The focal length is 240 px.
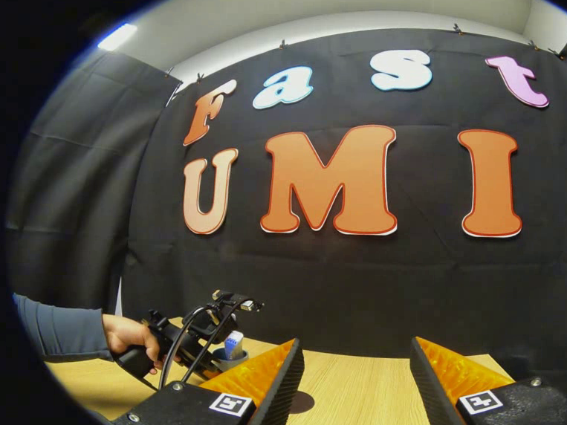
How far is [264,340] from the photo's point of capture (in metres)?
0.714

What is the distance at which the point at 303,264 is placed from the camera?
665 mm

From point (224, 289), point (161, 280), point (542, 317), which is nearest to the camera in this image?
point (542, 317)

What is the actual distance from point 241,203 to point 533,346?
103.6 cm

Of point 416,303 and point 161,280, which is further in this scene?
point 161,280

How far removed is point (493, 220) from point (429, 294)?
10.60 inches

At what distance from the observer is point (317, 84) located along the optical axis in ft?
2.391

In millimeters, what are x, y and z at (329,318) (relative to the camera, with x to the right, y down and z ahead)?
(119, 330, 612)

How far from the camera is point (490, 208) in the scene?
1.411 ft

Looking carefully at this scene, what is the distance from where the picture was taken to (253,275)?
29.48 inches

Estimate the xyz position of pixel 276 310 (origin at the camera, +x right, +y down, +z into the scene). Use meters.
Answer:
(-0.033, 0.332, 0.698)

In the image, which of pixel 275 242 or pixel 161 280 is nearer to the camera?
pixel 275 242

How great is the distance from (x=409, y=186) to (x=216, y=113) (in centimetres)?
85.5

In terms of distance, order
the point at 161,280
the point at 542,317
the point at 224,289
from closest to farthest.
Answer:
the point at 542,317
the point at 224,289
the point at 161,280

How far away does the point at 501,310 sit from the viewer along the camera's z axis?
1.236 ft

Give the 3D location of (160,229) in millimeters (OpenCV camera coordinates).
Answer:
(-563, 54, 1013)

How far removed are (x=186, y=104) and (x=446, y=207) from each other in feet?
4.212

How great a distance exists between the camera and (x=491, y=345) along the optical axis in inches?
14.58

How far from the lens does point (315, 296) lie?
0.638m

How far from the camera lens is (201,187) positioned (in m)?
0.920

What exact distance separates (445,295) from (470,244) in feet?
0.520

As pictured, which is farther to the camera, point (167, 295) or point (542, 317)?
point (167, 295)

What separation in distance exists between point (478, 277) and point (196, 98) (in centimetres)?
142.1
